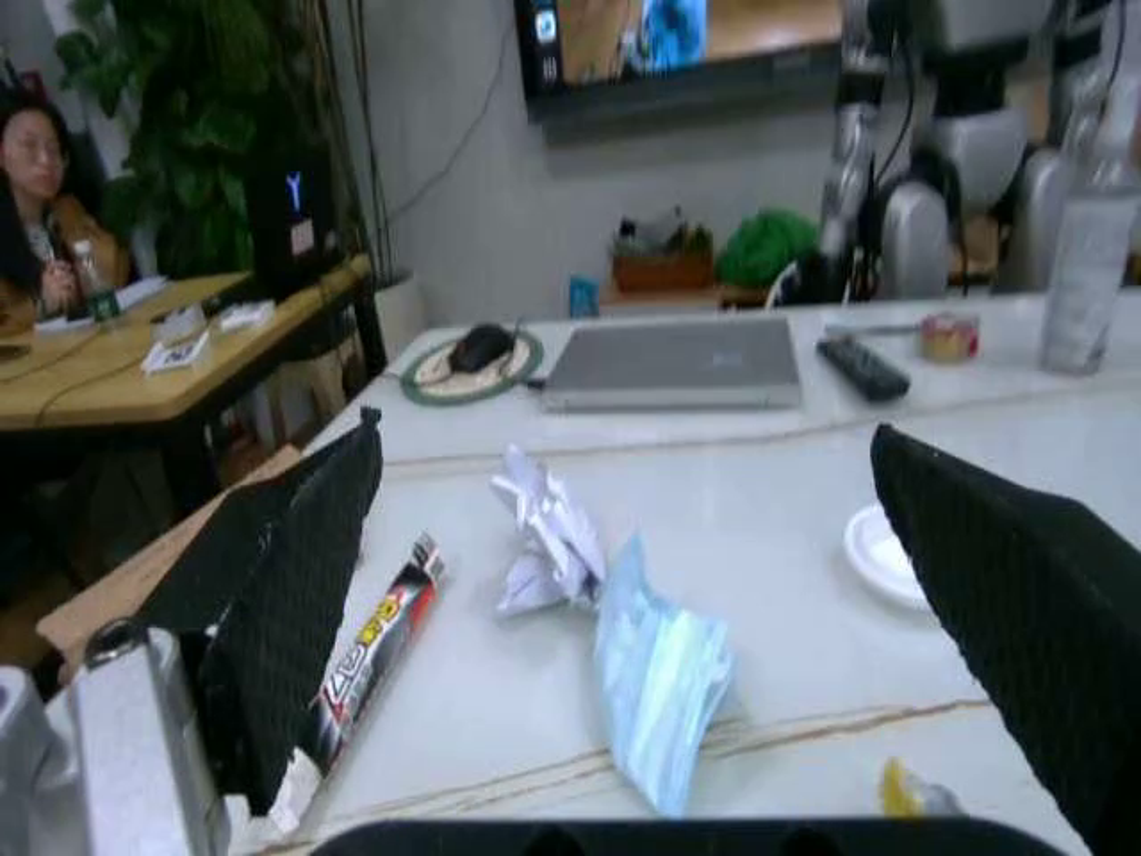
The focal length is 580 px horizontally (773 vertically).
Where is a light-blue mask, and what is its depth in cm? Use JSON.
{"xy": [664, 658], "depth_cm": 36.0}
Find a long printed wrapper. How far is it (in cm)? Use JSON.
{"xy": [382, 641], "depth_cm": 44.0}
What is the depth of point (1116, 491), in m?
0.481
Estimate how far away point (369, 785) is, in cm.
37.8
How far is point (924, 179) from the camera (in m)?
0.895
